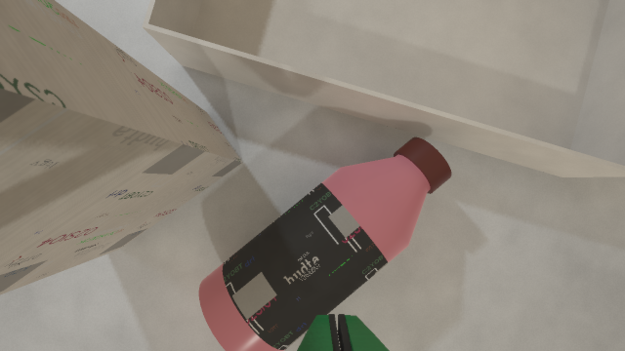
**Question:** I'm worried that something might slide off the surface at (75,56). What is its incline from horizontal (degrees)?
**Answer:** Approx. 90 degrees

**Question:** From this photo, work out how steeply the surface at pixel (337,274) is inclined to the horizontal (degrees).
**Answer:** Approx. 17 degrees

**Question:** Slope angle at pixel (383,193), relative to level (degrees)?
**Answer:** Approx. 32 degrees

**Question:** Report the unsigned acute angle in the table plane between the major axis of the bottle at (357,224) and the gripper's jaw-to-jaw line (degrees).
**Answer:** Approx. 40 degrees

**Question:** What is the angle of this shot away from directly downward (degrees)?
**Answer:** Approx. 3 degrees

